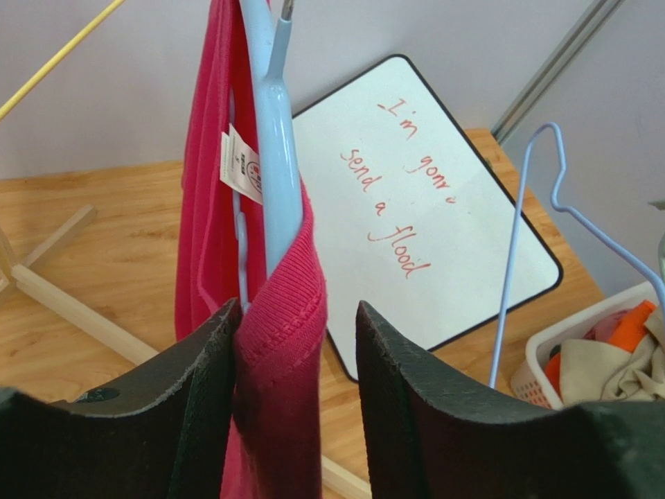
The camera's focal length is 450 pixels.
At what distance from the camera does the ribbed collar at <283, 343> appear (centimetres)? A rough figure will do.
11
Looking at this photo, what's the depth of point <161, 428> (centimetres)? A rough figure will do.
6
Can you tell how far point <532, 172> is from the camera (centimetres)? A rough figure will do.
99
